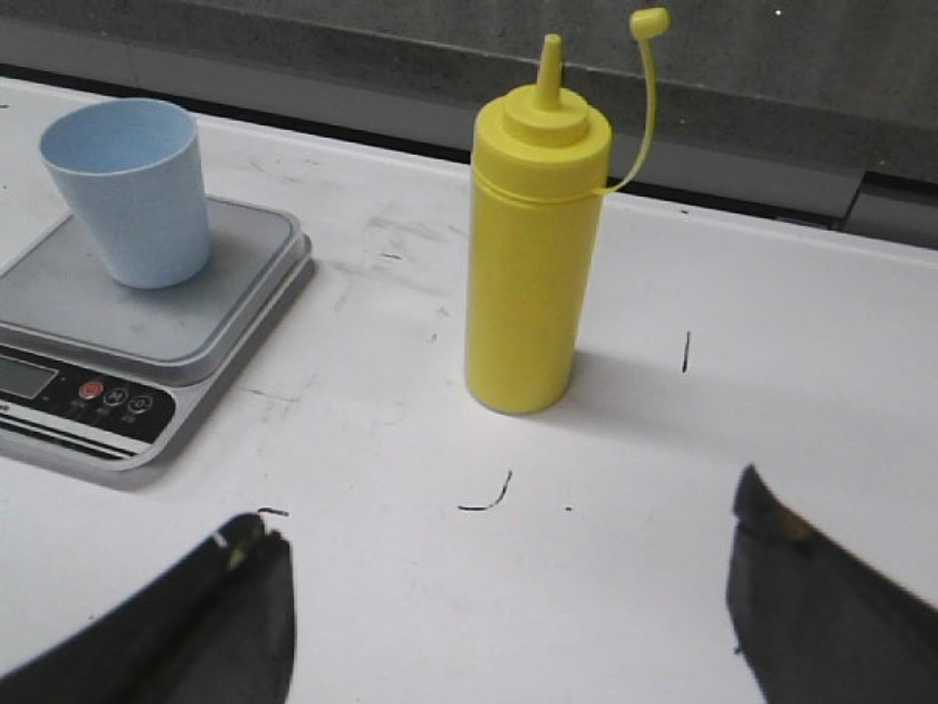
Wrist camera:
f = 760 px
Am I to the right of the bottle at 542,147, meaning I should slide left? No
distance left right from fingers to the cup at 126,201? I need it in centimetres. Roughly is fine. 19 cm to the left
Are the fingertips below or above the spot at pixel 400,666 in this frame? Above
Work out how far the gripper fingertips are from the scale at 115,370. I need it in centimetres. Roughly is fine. 36 cm
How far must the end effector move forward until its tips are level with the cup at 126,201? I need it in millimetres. 283 mm
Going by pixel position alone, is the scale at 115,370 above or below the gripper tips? Above
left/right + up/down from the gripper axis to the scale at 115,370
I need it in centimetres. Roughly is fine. 21 cm to the left, then 8 cm down
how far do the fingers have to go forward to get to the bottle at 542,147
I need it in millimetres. 237 mm
